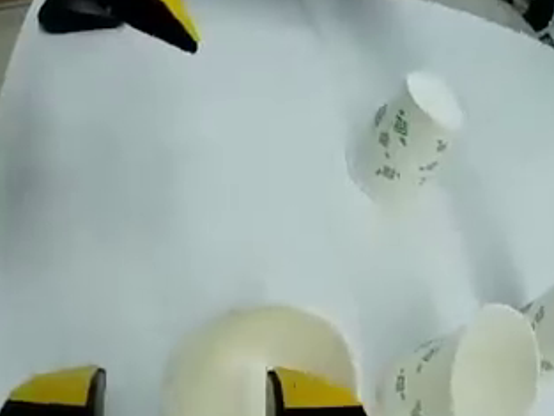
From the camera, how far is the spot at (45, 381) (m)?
0.083 meters.

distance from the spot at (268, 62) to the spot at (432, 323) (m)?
0.264 meters.

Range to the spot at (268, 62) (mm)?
332 millimeters.

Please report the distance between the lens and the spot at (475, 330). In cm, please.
16.0 centimeters.

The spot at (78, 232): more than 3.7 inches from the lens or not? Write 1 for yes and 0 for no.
1

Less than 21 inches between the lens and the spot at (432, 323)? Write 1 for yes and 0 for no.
1

